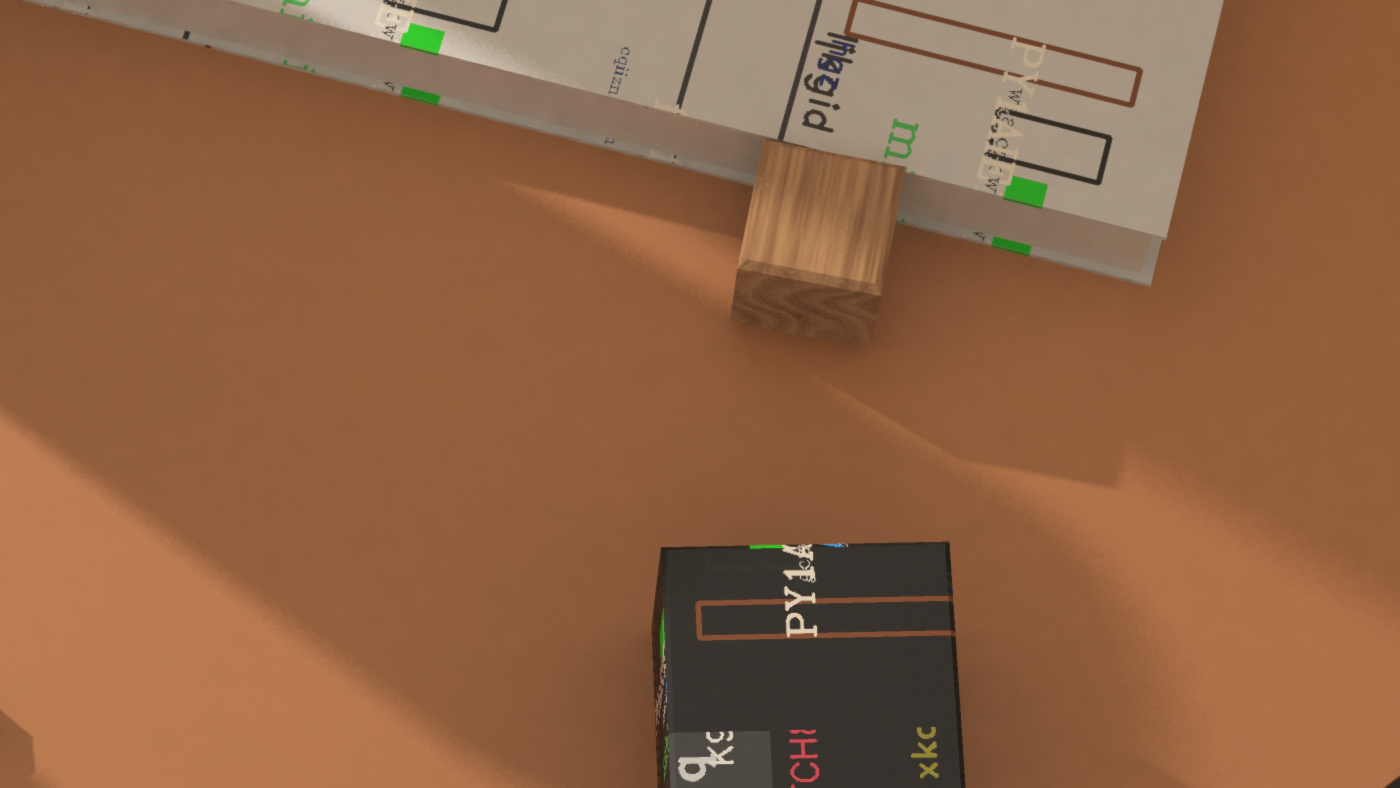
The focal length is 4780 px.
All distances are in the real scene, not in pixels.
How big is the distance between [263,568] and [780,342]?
0.090 metres

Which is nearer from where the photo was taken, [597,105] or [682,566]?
[682,566]

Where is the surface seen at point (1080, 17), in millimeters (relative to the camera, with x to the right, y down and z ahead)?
(61, -60, 765)

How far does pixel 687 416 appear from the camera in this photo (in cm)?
75.4

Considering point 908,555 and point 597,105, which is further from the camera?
point 597,105

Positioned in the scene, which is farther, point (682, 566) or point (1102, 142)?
point (1102, 142)

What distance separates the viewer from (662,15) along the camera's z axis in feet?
2.496

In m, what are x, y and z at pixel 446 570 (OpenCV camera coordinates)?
(-0.039, 0.027, 0.742)

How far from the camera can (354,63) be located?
770mm

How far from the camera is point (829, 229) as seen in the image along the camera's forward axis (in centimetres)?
74.3

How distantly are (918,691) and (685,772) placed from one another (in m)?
0.037

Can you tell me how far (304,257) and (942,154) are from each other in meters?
0.103

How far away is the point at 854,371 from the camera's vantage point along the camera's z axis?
0.759m

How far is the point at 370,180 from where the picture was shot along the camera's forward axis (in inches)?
30.22

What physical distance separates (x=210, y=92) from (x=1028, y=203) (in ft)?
0.439

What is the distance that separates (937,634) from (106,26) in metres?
0.178

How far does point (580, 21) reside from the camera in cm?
76.0

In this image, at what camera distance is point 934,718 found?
699 millimetres

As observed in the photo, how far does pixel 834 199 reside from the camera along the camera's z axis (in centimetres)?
74.5

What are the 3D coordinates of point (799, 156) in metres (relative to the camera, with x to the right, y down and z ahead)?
(0.016, -0.037, 0.748)

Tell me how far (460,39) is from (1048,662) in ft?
0.444
